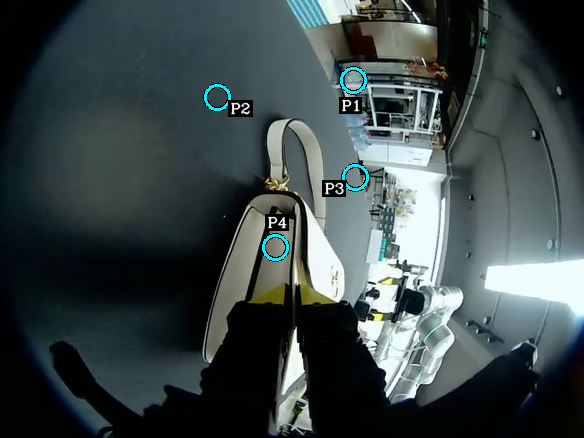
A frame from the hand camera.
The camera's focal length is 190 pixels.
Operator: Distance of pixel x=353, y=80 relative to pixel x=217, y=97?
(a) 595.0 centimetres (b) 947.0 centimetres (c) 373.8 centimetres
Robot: (c) 373.8 centimetres
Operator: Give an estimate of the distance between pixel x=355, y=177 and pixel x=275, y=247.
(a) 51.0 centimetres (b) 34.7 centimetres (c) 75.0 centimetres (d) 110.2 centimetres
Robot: (a) 51.0 centimetres
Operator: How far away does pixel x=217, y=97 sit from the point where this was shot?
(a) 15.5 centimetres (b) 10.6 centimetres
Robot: (b) 10.6 centimetres
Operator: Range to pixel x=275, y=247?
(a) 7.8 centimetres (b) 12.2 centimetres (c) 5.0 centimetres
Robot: (b) 12.2 centimetres
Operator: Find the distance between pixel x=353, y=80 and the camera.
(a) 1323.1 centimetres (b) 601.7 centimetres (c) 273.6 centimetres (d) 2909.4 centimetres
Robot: (c) 273.6 centimetres
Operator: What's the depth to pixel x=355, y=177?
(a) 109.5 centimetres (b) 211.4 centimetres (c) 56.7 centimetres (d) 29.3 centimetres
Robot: (c) 56.7 centimetres
